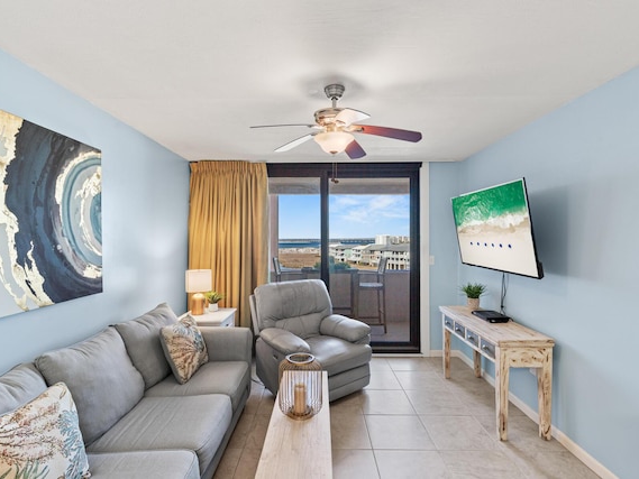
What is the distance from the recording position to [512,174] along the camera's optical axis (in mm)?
3112

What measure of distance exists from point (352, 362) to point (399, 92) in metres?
2.25

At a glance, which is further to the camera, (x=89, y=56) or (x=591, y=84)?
(x=591, y=84)

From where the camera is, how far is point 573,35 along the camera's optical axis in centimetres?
158

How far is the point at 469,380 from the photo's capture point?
3504mm

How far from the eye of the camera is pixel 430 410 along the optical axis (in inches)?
114

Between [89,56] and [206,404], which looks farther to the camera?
[206,404]

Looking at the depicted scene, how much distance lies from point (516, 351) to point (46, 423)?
2.78 meters

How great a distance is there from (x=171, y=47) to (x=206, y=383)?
2076mm

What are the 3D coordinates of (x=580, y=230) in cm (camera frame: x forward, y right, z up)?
(232, 175, 6)

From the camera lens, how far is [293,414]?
193 centimetres

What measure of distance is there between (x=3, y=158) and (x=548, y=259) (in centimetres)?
349

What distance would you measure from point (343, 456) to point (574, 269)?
2035mm

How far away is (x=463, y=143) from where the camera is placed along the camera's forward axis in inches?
133

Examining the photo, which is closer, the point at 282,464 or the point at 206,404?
the point at 282,464

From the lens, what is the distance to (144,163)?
2.99 meters

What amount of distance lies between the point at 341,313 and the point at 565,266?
2.60 meters

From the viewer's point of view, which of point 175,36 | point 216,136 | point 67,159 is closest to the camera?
point 175,36

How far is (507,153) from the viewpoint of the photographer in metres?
3.19

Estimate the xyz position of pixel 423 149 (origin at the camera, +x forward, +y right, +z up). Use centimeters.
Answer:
(361, 111, 96)

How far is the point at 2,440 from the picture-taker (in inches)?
46.3

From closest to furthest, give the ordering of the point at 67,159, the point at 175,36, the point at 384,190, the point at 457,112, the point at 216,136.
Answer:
the point at 175,36 → the point at 67,159 → the point at 457,112 → the point at 216,136 → the point at 384,190

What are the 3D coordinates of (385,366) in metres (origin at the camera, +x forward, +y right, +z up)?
(3.88, 0.76, -1.46)
